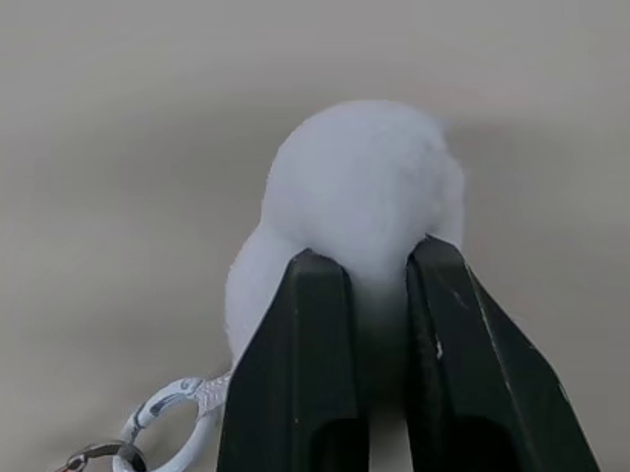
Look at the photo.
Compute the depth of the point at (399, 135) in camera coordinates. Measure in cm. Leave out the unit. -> 8.7
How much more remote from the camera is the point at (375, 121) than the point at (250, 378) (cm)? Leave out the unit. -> 2.0
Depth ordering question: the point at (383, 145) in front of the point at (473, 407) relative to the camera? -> no
